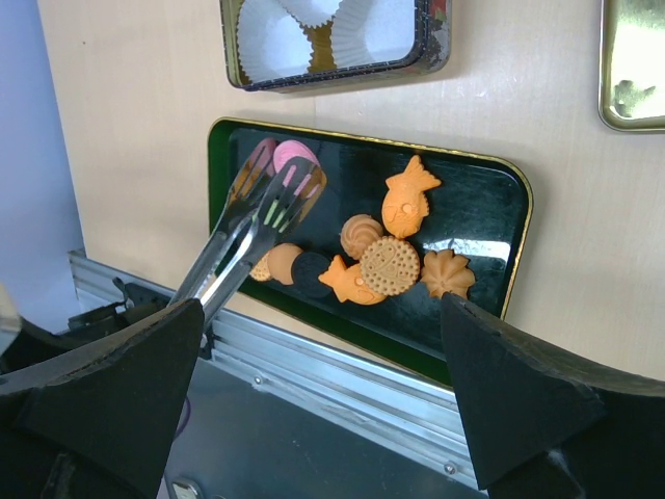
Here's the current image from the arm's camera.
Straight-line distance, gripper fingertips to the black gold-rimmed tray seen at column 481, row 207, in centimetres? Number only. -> 19.2
